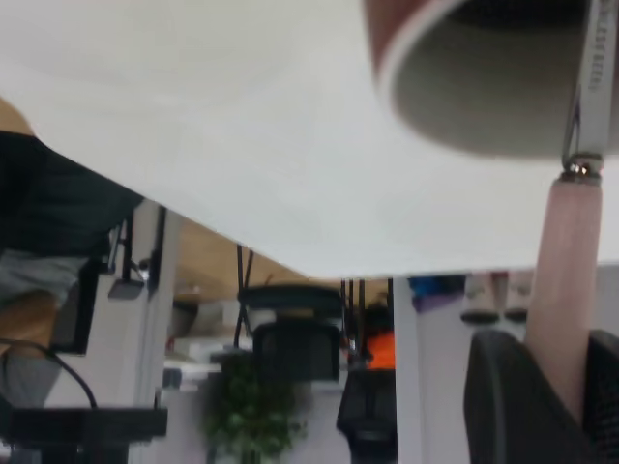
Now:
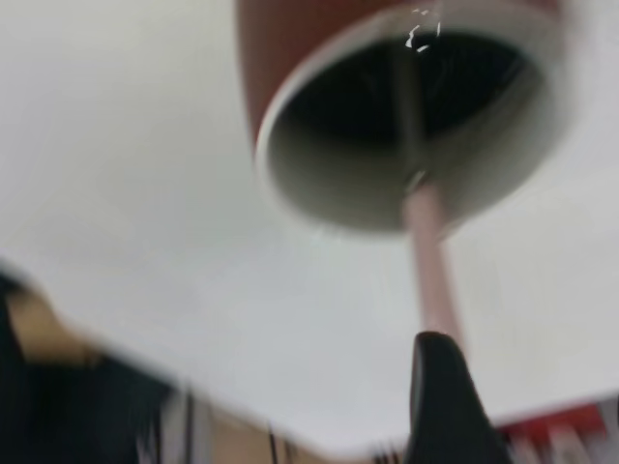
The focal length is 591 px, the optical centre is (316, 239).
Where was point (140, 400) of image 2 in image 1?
[116, 204]
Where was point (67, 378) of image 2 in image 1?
[38, 173]
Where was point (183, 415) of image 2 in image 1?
[157, 219]
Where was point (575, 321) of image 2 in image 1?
[605, 208]
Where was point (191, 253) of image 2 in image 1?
[200, 96]
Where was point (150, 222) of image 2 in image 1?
[154, 55]
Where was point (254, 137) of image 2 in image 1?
[387, 27]
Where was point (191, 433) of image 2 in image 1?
[164, 237]
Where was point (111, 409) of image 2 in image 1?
[86, 209]
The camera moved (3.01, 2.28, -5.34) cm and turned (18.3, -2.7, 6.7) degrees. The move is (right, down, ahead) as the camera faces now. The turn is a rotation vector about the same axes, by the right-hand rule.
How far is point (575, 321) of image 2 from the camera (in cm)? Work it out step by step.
Match in image 1: (605, 208)
Lens distortion: small
Without the rotation = (605, 208) rotated by (-18.3, 2.7, -6.7) degrees = (654, 364)
Disparity in x = 654 - 575 = 79 px
Pixels from centre = 654 - 316 = 338 px
Depth = (focal length * move right - pixels from centre * move ahead) / disparity = (591 * 3.01 - 338 * (-5.34)) / 79 = (1778.91 - (-1804.92)) / 79 = 3583.83 / 79 = 45.4 cm
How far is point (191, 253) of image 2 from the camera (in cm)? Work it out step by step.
Match in image 1: (200, 96)
Lens distortion: small
Without the rotation = (200, 96) rotated by (-18.3, 2.7, -6.7) degrees = (227, 300)
Disparity in y = 300 - 253 = 47 px
Pixels from centre = 300 - 239 = 61 px
Depth = (focal length * move down - pixels from centre * move ahead) / disparity = (591 * 2.28 - 61 * (-5.34)) / 47 = (1347.48 - (-325.74)) / 47 = 1673.22 / 47 = 35.6 cm
